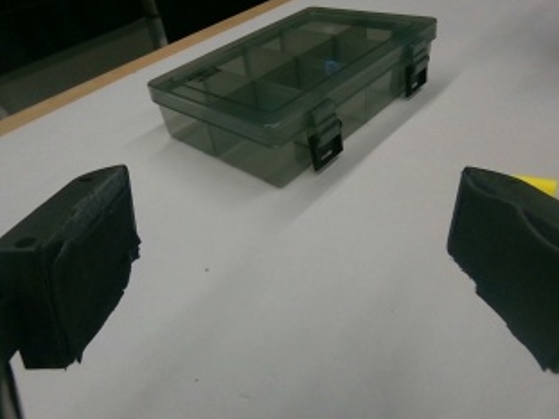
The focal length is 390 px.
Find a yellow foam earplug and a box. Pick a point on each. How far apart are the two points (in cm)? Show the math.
Yellow foam earplug: at (550, 180), depth: about 21.3 cm
Box: at (265, 103), depth: about 24.9 cm
Gap across the image: about 16.5 cm
Depth gap = 24.9 - 21.3 = 3.6 cm
Distance = sqrt(gap across the image^2 + depth gap^2) = sqrt(16.5^2 + 3.6^2) = 16.9 cm
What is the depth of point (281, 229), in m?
0.221
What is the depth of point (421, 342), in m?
0.158
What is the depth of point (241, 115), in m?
0.235
